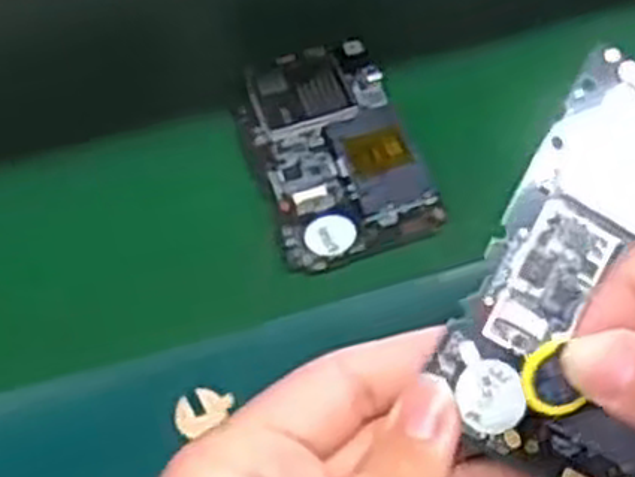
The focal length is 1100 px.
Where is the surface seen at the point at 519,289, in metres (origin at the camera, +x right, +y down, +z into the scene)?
(0.055, 0.014, 0.299)

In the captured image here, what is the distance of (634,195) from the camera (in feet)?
1.02

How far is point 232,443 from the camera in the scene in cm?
26.6

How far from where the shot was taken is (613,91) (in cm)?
32.1

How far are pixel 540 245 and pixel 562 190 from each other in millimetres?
18

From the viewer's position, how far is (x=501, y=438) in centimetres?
28.7

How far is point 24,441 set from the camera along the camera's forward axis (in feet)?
1.30

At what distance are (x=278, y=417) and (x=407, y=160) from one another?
8.00 inches

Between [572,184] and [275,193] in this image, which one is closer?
[572,184]

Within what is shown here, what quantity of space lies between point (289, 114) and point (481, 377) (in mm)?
224

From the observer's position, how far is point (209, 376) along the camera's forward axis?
0.40 meters

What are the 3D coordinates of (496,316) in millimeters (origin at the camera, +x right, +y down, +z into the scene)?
(49, 21, 296)

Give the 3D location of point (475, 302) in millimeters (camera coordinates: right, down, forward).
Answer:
(43, 17, 295)

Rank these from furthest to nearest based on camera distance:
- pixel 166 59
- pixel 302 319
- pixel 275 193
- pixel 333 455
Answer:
pixel 166 59 > pixel 275 193 > pixel 302 319 > pixel 333 455

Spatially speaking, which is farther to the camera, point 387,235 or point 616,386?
point 387,235

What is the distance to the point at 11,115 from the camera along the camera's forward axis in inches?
28.38

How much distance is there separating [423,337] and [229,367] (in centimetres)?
12.5

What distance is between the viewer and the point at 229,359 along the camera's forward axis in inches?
15.86

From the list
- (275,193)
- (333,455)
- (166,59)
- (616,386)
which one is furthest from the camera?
(166,59)

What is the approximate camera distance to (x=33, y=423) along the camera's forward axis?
0.40 m

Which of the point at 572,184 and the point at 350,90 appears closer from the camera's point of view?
the point at 572,184

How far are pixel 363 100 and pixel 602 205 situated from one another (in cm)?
19.5
